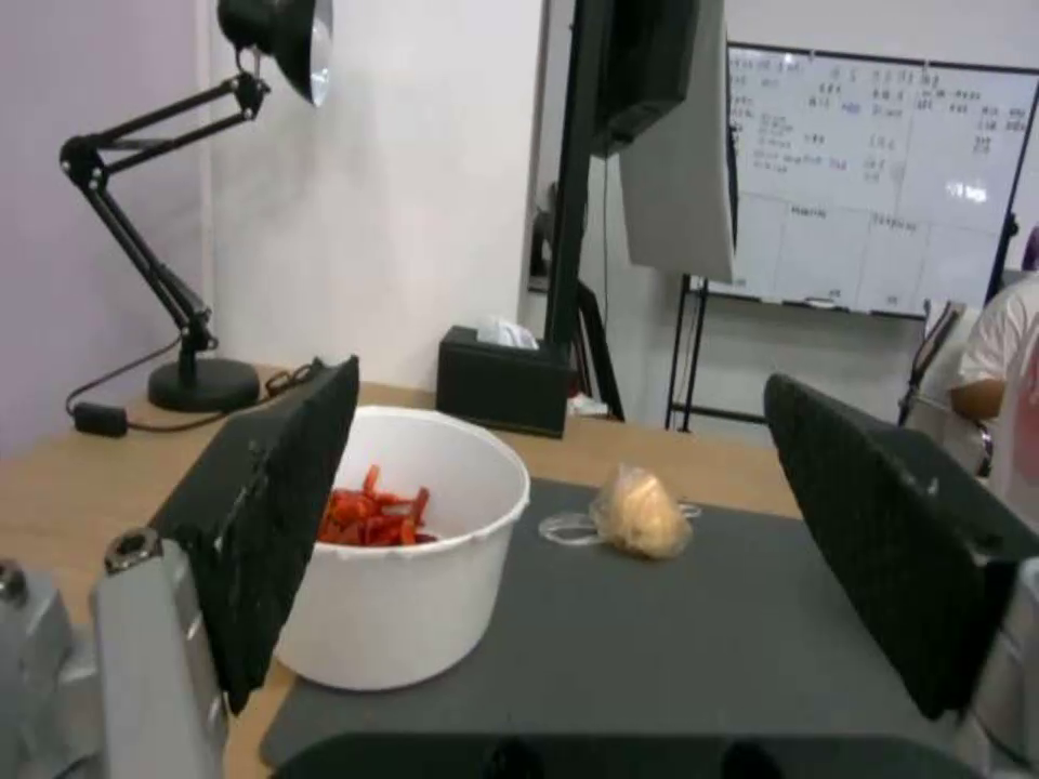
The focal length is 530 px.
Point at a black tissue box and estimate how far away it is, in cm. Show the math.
Location: (492, 385)
Edges: (438, 369), (567, 395)
Size in the image = sqrt((567 - 438)**2 + (395 - 369)**2) = 132 px
True size ~ 19.4 cm
Depth = focal length * true size / size in the image = 530 * 19.4 / 132 = 77.9 cm
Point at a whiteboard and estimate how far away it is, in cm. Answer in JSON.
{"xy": [878, 166], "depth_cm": 274.9}
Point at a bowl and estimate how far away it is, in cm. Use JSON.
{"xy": [384, 618], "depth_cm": 33.4}
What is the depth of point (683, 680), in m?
0.403
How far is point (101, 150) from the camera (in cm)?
72.9
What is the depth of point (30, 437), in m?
0.943
